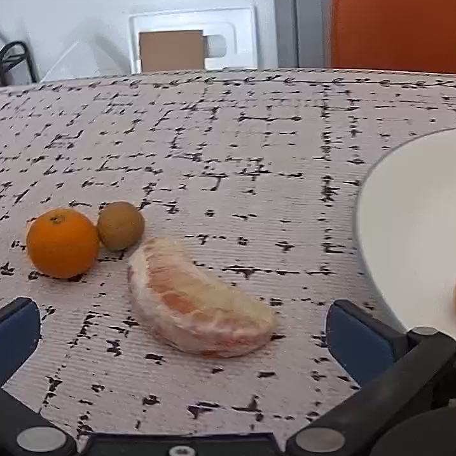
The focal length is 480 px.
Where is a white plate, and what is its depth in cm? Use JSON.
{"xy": [449, 203], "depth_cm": 23.2}
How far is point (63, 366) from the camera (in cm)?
20.0
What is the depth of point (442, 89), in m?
0.381
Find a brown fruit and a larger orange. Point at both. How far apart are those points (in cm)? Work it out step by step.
Brown fruit: pixel (121, 221), depth ≈ 25.6 cm
Larger orange: pixel (60, 238), depth ≈ 23.7 cm
Offset in the image plane ≈ 3.0 cm
Depth offset = 25.6 − 23.7 = 1.9 cm
Total distance = √(offset in the image plane² + depth offset²) = √(3.0² + 1.9²) = 3.6 cm
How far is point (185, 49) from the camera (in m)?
1.670
